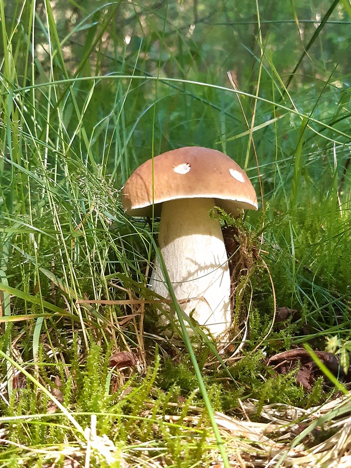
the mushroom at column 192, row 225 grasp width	94 millimetres
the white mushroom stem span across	56 millimetres
